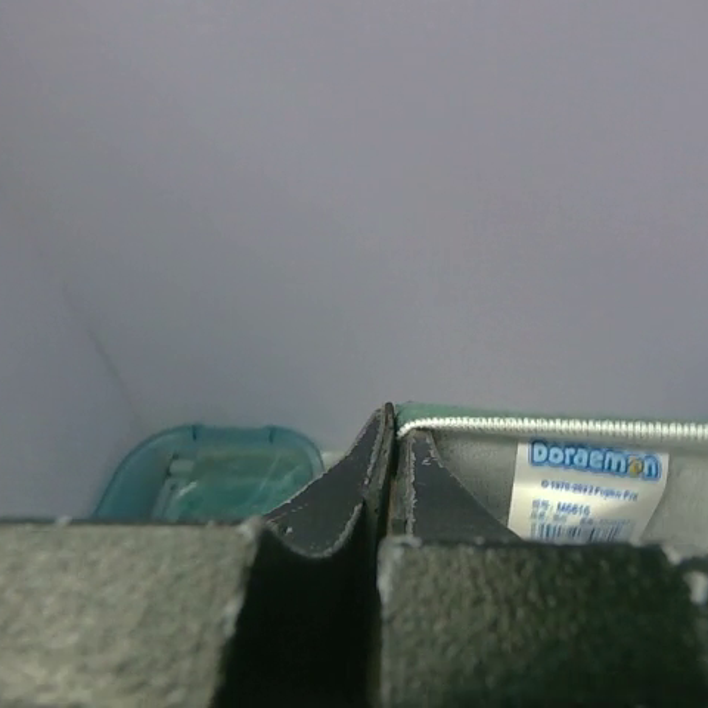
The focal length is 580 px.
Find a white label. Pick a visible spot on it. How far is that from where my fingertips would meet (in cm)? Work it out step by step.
Where the fingertips would meet: pixel (401, 426), depth ≈ 14.9 cm
White label: pixel (592, 487), depth ≈ 13.5 cm
Forward = object depth − fingertip depth = 13.5 − 14.9 = -1.4 cm
Right of the fingertips ≈ 4.5 cm
Down from the fingertips ≈ 1.3 cm
Straight-line distance = √(forward² + right² + down²) = √((-1.4)² + 4.5² + 1.3²) = 4.9 cm
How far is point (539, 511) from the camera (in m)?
0.138
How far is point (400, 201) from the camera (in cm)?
50.7
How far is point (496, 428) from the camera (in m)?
0.131
